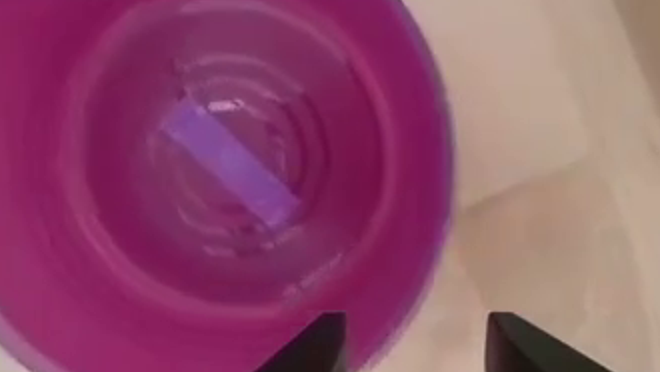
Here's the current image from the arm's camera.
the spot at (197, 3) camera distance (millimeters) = 179
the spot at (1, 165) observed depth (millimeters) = 167
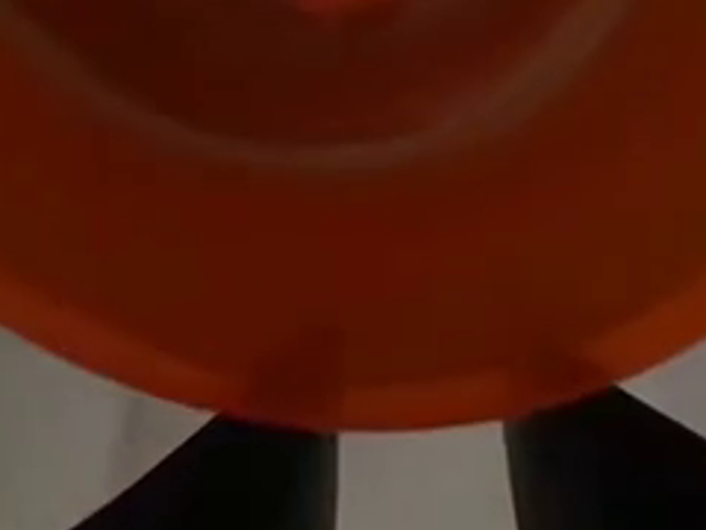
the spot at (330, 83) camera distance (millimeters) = 119
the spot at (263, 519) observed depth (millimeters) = 66
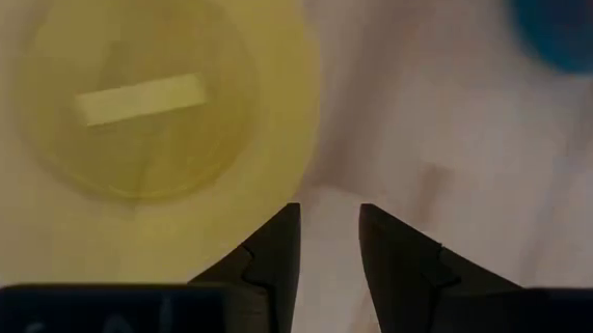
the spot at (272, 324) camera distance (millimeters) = 62
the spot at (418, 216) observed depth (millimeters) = 167
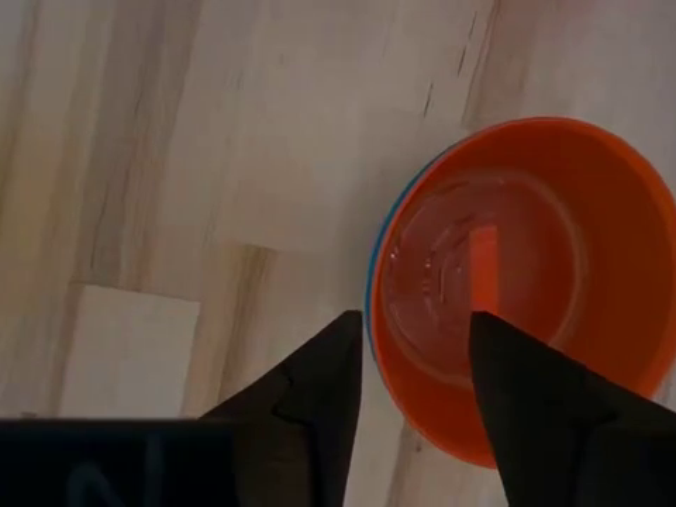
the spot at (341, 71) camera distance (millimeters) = 175
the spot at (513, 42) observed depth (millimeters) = 183
